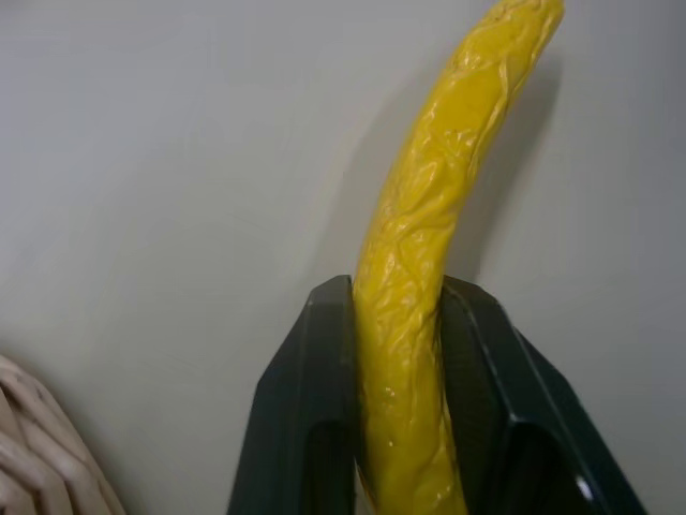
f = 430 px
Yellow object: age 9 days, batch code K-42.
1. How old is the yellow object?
The yellow object is 9 days old.
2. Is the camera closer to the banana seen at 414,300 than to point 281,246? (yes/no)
Yes.
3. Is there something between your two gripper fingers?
Yes, a long yellow object is between my gripper fingers.
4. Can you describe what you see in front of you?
A long, curved yellow object with a shiny, wrinkled surface sits between my dark gripper fingers. Behind it is a plain greyish-white surface, and the edge of a pale woven item shows in the lower-left corner.
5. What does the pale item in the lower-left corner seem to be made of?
It seems to be made of woven wicker or a similar material.
